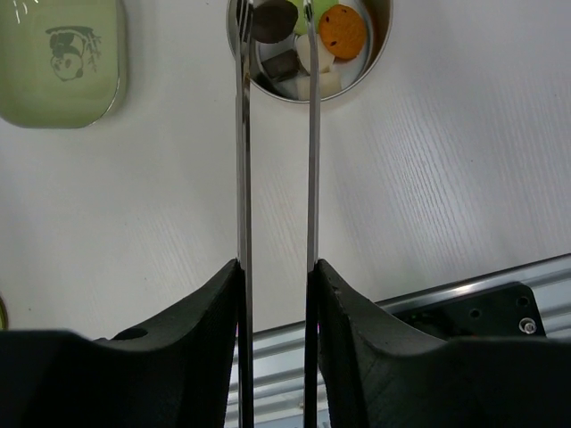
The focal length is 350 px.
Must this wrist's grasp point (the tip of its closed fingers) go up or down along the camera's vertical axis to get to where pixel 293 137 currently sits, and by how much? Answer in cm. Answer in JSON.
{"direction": "up", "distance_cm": 9.1}

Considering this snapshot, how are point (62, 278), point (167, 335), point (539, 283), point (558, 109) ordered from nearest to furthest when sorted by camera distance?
1. point (167, 335)
2. point (558, 109)
3. point (539, 283)
4. point (62, 278)

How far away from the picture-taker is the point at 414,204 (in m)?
0.303

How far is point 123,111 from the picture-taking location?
337 mm

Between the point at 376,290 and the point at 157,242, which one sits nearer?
the point at 376,290

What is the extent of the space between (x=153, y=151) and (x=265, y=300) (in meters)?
0.181

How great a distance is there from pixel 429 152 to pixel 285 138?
0.410 feet

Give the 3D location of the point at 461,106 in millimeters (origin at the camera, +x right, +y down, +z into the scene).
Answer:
(145, -91, 284)

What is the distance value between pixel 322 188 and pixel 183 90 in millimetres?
158

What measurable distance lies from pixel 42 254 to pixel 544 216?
0.493m

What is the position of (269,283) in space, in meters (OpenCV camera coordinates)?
(-0.015, 0.064, 0.339)

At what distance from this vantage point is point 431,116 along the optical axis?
0.290 metres

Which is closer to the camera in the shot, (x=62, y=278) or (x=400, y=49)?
(x=400, y=49)

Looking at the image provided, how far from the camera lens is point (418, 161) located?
297mm

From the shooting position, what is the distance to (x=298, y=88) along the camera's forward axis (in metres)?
0.293

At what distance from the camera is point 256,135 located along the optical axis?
31.8cm

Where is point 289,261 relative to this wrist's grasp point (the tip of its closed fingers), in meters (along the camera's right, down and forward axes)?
(0.008, 0.022, 0.183)

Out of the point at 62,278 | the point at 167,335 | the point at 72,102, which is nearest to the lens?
the point at 167,335

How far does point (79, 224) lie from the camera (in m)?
0.366

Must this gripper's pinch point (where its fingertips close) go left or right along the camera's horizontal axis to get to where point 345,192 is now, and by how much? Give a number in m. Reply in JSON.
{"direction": "right", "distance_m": 0.057}

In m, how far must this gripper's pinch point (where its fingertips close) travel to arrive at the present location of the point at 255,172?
0.187

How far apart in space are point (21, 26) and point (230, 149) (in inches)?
9.24

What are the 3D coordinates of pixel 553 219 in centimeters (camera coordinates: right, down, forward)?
(22.2, 0.2, 28.5)

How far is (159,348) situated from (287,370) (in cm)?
32.1

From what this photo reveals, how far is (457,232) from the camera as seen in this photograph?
0.300m

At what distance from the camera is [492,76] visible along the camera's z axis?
27.7 cm

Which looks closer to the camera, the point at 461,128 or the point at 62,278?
the point at 461,128
